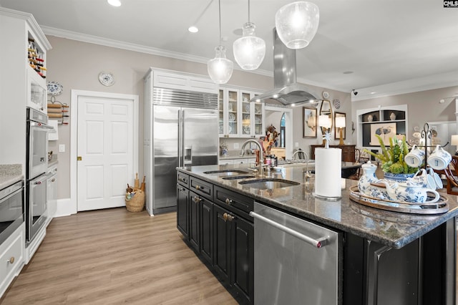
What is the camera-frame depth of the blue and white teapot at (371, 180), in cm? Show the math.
Opposite edges: (369, 160), (382, 199)
Actual size across the view ~ 22.4 cm
Apparent size = sqrt((382 - 369)**2 + (199 - 160)**2) = 41 px
Focal length ~ 240 px
Depth = focal length * actual size / apparent size = 240 * 22.4 / 41 = 131.1 cm
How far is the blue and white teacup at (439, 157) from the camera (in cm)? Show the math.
Opposite edges: (447, 151), (433, 169)
Actual size across the view ~ 11.7 cm
Apparent size = sqrt((447 - 433)**2 + (169 - 151)**2) = 23 px
Depth = focal length * actual size / apparent size = 240 * 11.7 / 23 = 122.1 cm
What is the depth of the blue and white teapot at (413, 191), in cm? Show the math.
Opposite edges: (385, 189), (439, 194)
Actual size across the view ~ 25.4 cm
Apparent size = sqrt((439 - 385)**2 + (194 - 189)**2) = 54 px
Depth = focal length * actual size / apparent size = 240 * 25.4 / 54 = 112.9 cm
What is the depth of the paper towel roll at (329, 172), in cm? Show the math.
Opposite edges: (329, 147), (329, 198)
Actual size across the view ~ 28.9 cm
Apparent size = 198 - 147 = 51 px
Depth = focal length * actual size / apparent size = 240 * 28.9 / 51 = 136.0 cm
